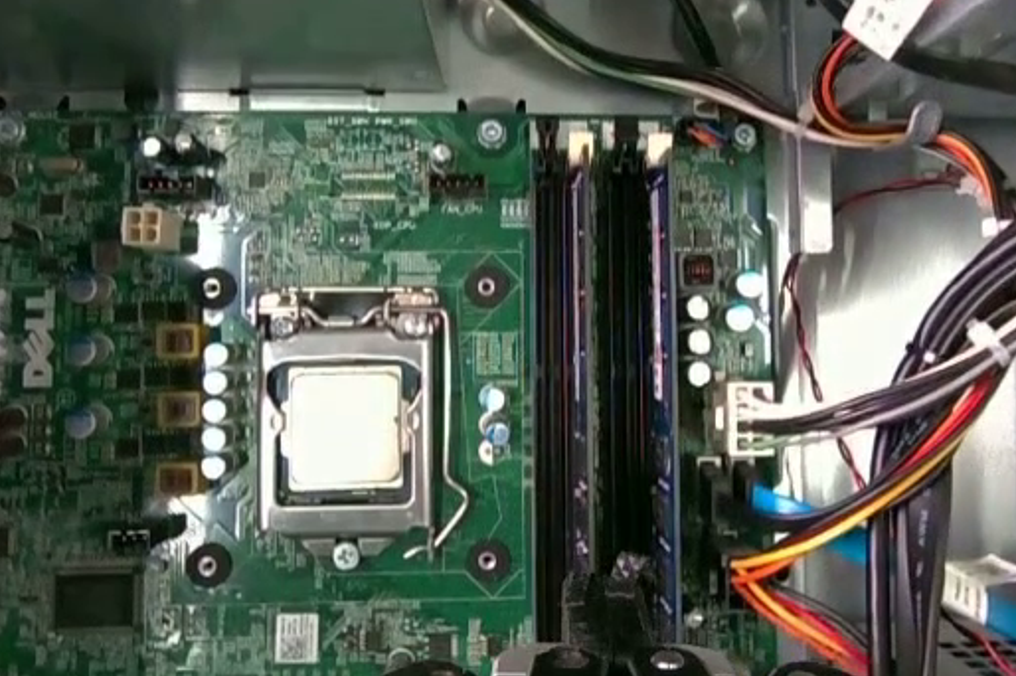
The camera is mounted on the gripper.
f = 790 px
1. gripper aperture needed for the square metal processor socket? Round it.
0.03 metres
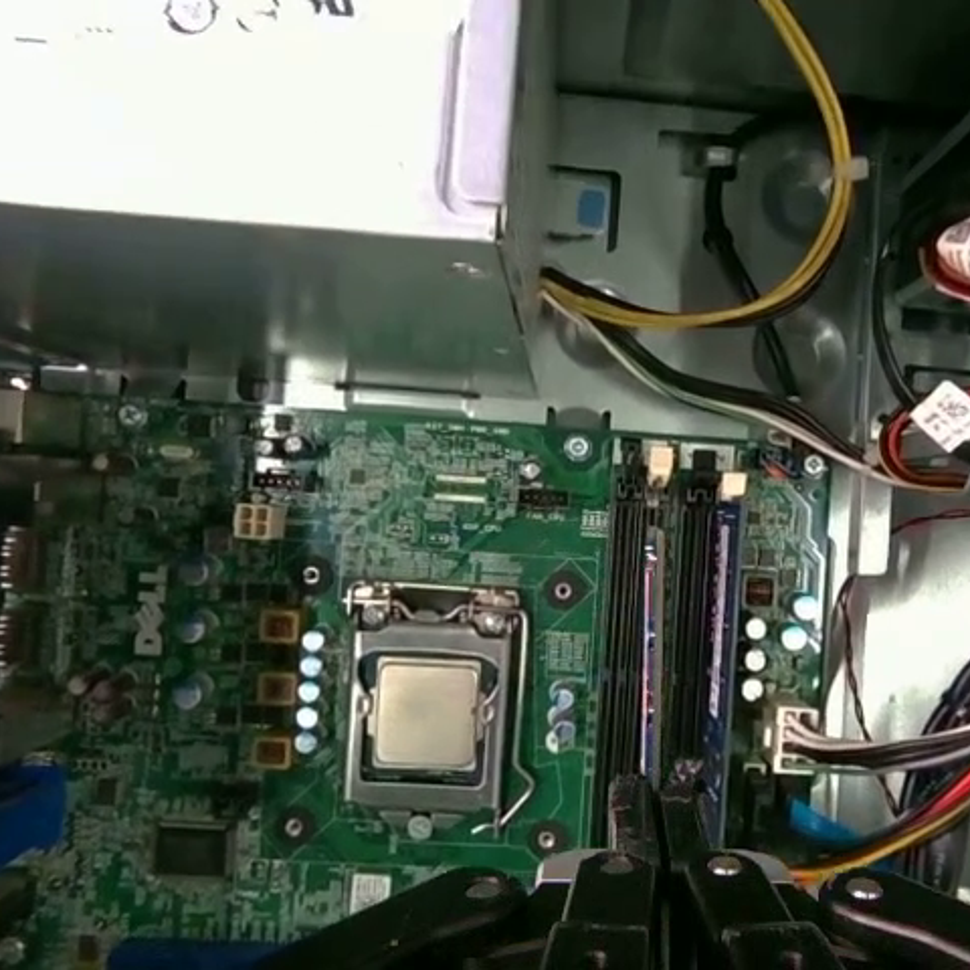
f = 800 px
2. gripper aperture needed for the CPU socket? Round it.
0.05 metres
